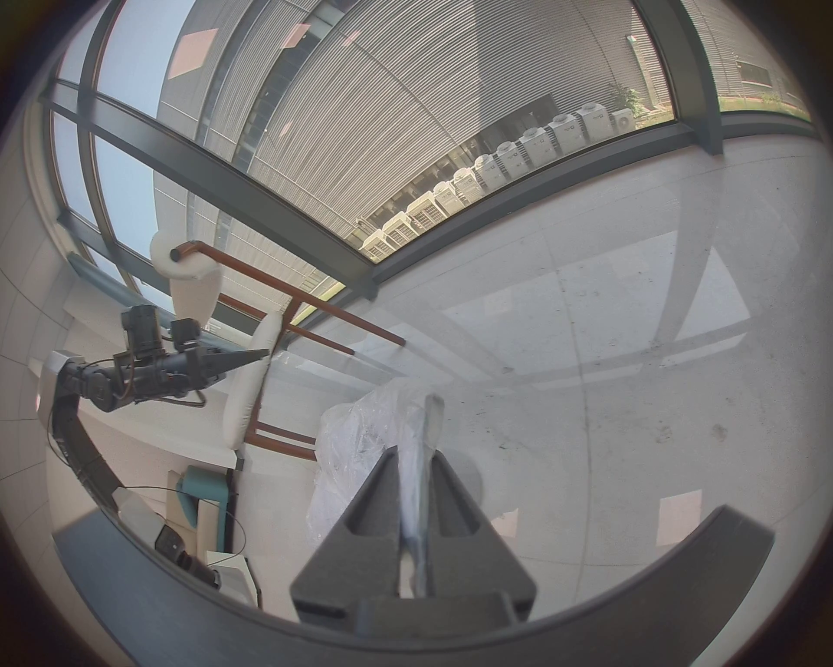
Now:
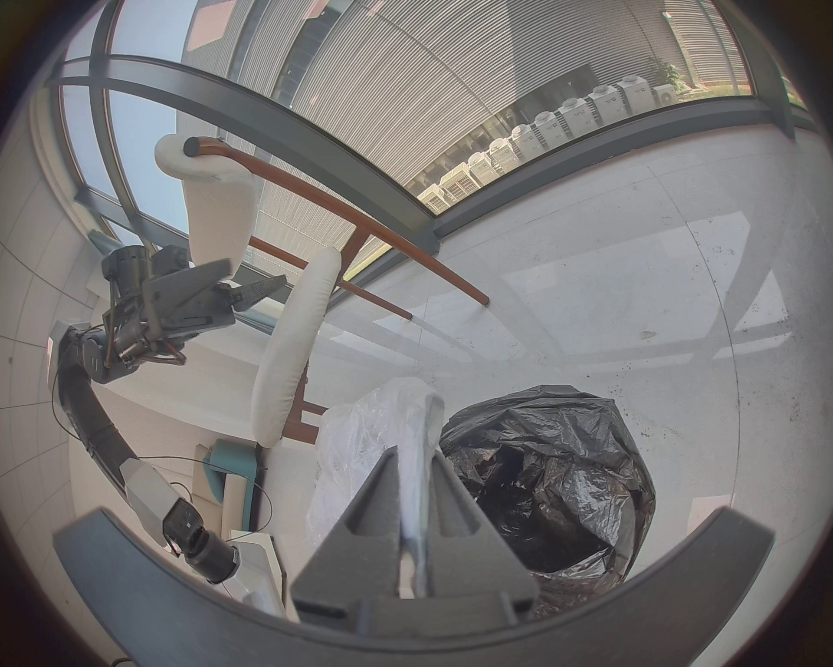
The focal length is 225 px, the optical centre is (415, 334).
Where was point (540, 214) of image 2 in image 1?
[447, 267]
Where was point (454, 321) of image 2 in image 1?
[382, 355]
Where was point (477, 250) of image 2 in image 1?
[402, 296]
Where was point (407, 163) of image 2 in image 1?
[346, 224]
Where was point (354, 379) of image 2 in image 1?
[312, 402]
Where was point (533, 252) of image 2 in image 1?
[438, 300]
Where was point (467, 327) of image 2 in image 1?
[390, 361]
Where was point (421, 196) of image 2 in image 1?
[360, 249]
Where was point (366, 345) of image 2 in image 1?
[321, 373]
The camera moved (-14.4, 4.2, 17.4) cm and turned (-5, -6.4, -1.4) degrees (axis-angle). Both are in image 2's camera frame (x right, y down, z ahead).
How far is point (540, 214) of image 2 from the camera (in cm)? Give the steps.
Same point in image 1: (447, 267)
Lens distortion: too large to triangulate
Depth ≈ 51.4 cm
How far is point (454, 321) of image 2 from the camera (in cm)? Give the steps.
Same point in image 1: (382, 355)
Lens distortion: small
Corrected for the turn = (382, 355) rotated by (5, 6.4, 1.4) degrees = (407, 335)
Parallax in x = 407 - 454 = -47 px
Pixels from centre = 407 - 415 = -8 px
Depth = (focal length × move right - pixels from centre × move ahead) / parallax = (225 × (-14.4) - (-8) × 17.4) / (-47) = (-3240 - (-139.2)) / (-47) = -3100.8 / (-47) = 66.0 cm
